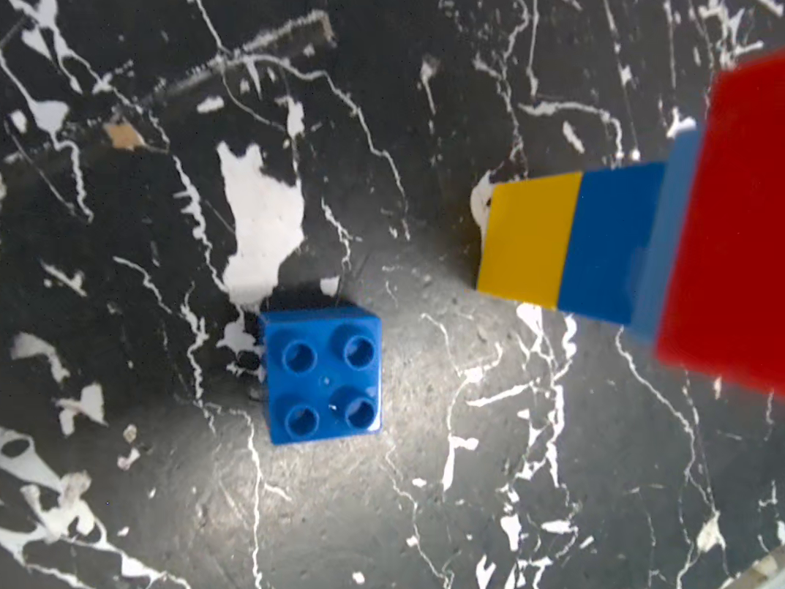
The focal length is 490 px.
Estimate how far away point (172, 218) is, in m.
0.131
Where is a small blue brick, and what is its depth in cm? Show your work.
Location: (325, 342)
Edges: (266, 378), (380, 370)
Apparent span = √((380 - 266)² + (378 - 370)²) = 114 px
True span ≈ 3.1 cm
Distance = focal length × true span / apparent span = 490 × 3.1 / 114 = 13.3 cm
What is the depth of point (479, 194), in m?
0.152
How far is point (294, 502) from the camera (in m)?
0.157
